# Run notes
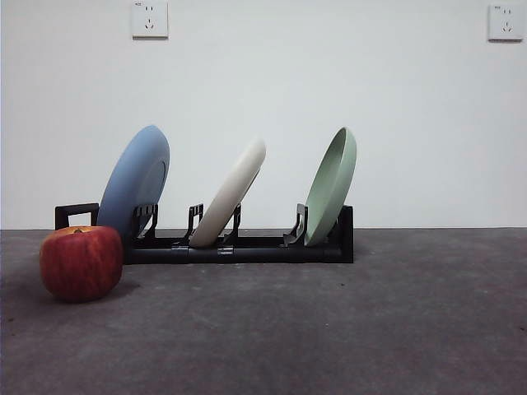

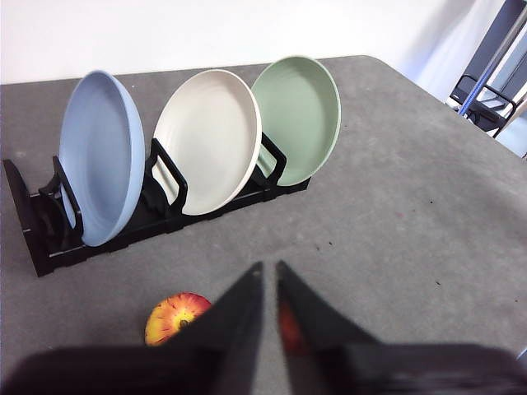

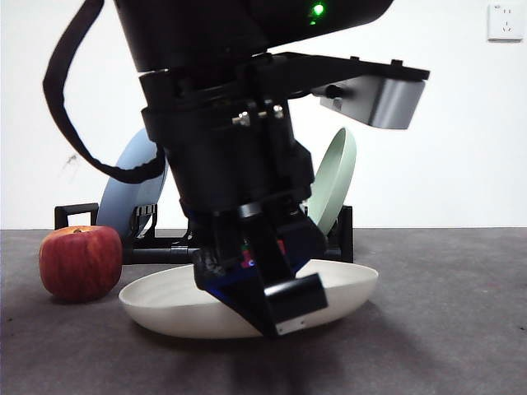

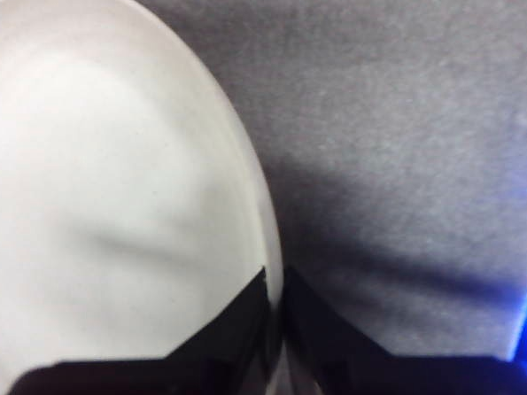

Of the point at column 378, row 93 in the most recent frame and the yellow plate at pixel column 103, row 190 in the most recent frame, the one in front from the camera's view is the point at column 378, row 93 in the most recent frame.
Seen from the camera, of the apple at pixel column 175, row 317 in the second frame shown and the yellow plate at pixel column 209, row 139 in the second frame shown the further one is the yellow plate.
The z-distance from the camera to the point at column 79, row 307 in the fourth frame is 0.190 m.
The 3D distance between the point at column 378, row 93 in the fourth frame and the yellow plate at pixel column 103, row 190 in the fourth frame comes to 0.122 m.
